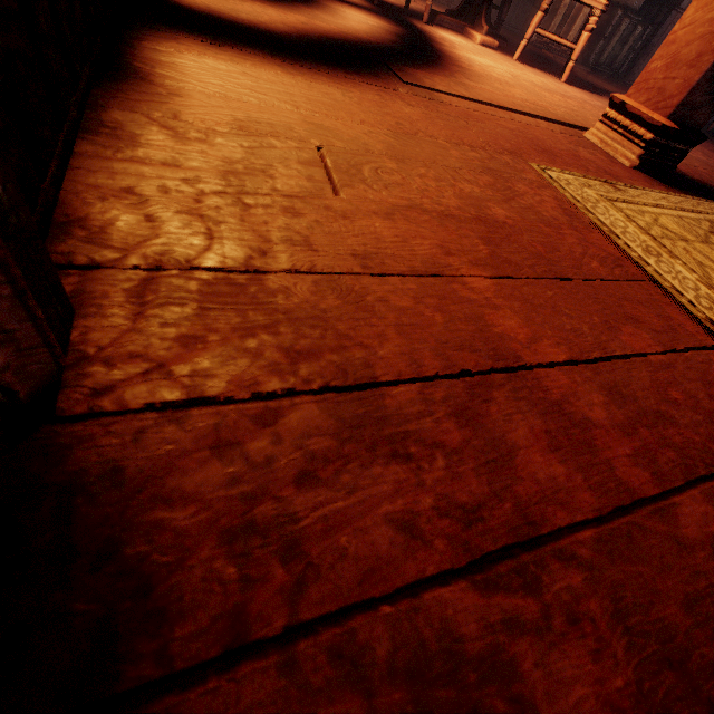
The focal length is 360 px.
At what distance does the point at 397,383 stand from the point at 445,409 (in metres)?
0.08

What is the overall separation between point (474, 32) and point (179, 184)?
3961 mm

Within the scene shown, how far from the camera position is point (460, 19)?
3369mm

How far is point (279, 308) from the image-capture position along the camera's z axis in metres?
0.52

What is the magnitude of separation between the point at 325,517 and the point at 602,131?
243 cm

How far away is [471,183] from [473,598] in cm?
104

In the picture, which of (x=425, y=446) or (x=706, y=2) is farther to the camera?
(x=706, y=2)

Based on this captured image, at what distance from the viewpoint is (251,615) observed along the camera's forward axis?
0.30 meters

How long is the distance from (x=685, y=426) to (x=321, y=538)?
25.9 inches

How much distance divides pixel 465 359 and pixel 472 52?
3327 millimetres

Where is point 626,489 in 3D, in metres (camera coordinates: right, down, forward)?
(0.37, 0.18, 0.49)

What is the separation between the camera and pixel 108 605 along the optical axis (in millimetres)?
278

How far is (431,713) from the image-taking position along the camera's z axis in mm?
290

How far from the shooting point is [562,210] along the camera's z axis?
1.12 meters

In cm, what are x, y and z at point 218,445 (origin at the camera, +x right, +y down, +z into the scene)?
(-15, 9, 38)

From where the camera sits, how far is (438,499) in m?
0.41

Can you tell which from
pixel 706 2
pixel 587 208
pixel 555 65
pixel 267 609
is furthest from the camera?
pixel 555 65

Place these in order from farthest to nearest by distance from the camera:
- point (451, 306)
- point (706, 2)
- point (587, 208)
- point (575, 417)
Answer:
point (706, 2)
point (587, 208)
point (451, 306)
point (575, 417)

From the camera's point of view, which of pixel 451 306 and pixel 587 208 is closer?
pixel 451 306

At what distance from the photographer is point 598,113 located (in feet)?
8.64

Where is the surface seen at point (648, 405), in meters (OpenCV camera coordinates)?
(0.51, 0.08, 0.62)

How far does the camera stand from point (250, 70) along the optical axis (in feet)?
3.69

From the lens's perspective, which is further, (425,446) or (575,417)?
(575,417)
